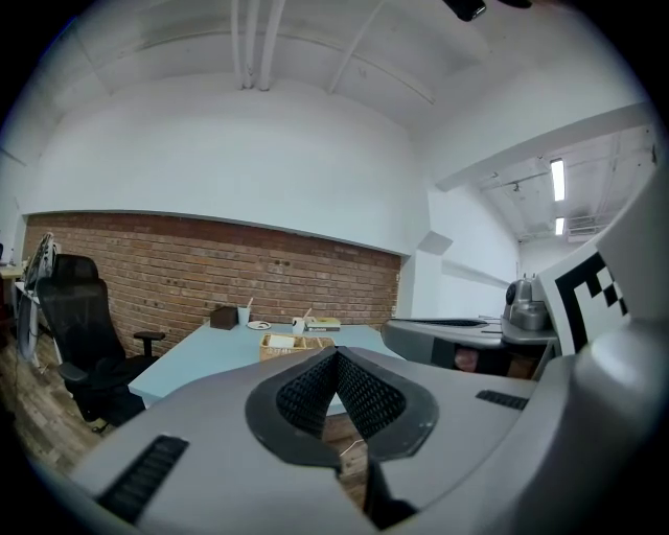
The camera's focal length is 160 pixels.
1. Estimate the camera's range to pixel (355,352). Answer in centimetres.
9.8 centimetres.
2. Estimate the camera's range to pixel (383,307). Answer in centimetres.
140.4 centimetres.
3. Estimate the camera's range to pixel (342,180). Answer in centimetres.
113.8 centimetres.
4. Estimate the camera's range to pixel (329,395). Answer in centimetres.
9.2 centimetres.
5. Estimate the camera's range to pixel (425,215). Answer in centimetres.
121.8 centimetres.
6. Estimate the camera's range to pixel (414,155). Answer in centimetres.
148.2 centimetres.
